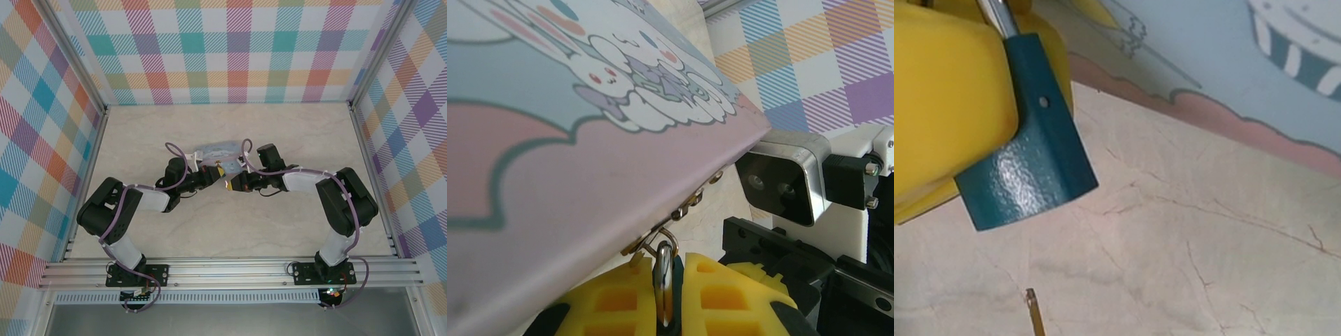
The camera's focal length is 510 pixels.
**Okay, point (1139, 247) versus the padlock at pixel (1030, 153): which one's closer to the camera?**
the padlock at pixel (1030, 153)

**Given 100 millimetres, is point (1152, 170) nearer the camera than that?**
no

**I'd like the distance from the camera to point (1243, 274). No need to be exact.**
155 millimetres

**Let me know the depth of point (1121, 330). No need to be exact.**
189 millimetres

